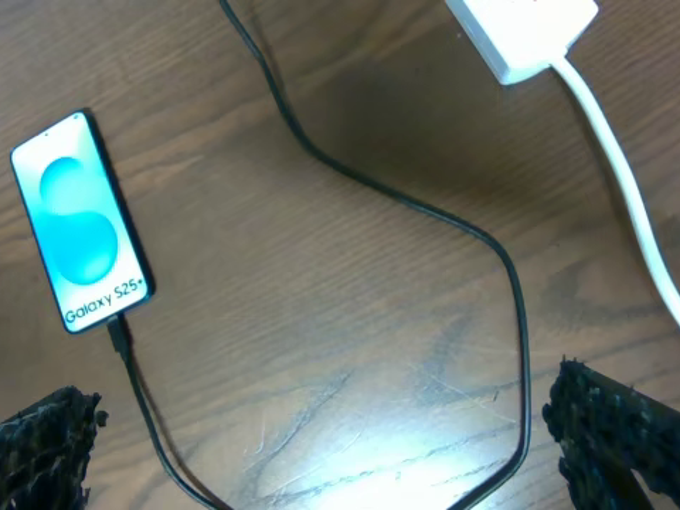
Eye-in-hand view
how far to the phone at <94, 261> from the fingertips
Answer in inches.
roughly 11 in
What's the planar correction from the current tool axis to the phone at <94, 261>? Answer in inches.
Shift 6 in left and 3 in down.
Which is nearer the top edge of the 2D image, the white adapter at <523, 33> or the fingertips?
The white adapter at <523, 33> is nearer the top of the 2D image than the fingertips.
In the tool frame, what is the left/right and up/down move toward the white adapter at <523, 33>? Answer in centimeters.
It's 13 cm right and 8 cm up.
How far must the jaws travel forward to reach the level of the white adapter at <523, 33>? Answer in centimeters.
23 cm ahead.
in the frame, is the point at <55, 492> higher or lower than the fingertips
In the frame, the point at <55, 492> appears lower than the fingertips.
